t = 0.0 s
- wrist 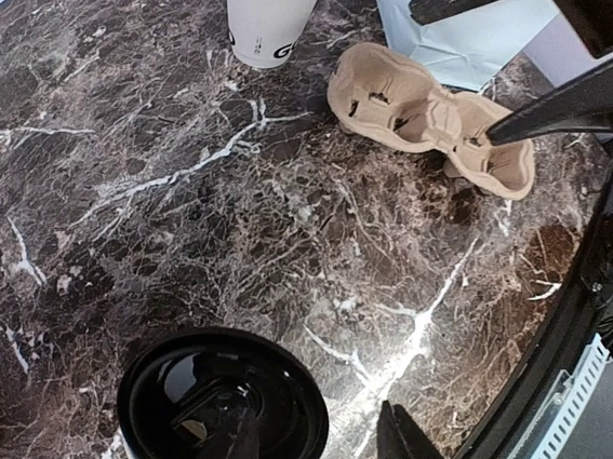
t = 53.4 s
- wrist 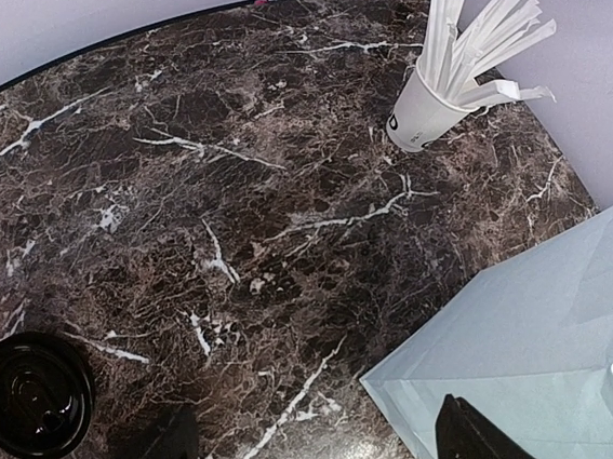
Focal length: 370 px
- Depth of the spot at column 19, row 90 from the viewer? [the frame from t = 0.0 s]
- 27.3 cm
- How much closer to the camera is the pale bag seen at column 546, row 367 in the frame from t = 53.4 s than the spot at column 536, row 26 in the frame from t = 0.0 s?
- 12.8 cm
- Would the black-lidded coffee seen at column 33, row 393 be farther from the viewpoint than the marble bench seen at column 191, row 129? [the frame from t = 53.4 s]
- no
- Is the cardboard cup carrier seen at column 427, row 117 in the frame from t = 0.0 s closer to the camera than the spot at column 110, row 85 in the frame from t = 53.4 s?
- yes
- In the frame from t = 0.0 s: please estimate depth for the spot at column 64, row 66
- 28.9 cm
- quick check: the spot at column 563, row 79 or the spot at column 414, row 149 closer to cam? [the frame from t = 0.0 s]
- the spot at column 414, row 149
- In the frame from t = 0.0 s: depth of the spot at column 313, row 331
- 27.5 cm
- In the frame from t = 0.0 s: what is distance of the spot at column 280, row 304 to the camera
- 27.5 cm
